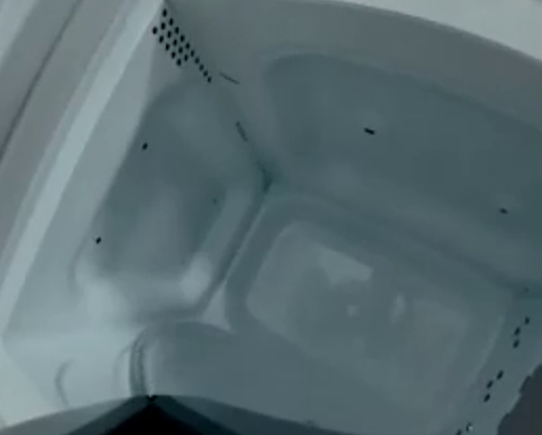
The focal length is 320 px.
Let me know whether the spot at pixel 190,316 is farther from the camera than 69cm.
No.

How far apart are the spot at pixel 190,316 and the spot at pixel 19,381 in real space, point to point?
~20.4cm

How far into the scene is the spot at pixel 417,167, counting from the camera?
It's roughly 22.8cm from the lens.

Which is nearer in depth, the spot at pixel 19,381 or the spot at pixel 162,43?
The spot at pixel 19,381 is in front.

